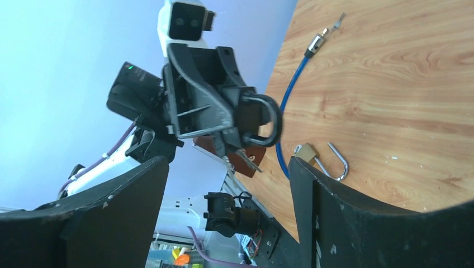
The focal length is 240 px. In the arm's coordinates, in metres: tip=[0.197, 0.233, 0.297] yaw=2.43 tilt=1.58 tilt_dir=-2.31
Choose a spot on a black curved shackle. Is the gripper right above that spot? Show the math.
Black curved shackle: pixel (254, 139)
Where the gripper would land: (472, 235)
Offset right in the picture ≈ -0.015 m
Offset up in the picture ≈ 0.041 m
Picture right, in the arm's axes = (cos(yaw), sin(yaw)) = (cos(2.43), sin(2.43)) = (-0.757, 0.653)
Picture up, in the arm's axes = (-sin(yaw), cos(yaw)) = (-0.653, -0.757)
Move = offset right * picture right + offset up * picture up = -0.015 * (-0.757, 0.653) + 0.041 * (-0.653, -0.757) = (-0.015, -0.041) m
New position = tip + move = (0.197, 0.233) + (-0.015, -0.041) = (0.182, 0.192) m
Length of the move = sqrt((-0.015)^2 + (-0.041)^2) = 0.044 m
Lined up (within 0.02 m)? 0.044 >= 0.02, so no
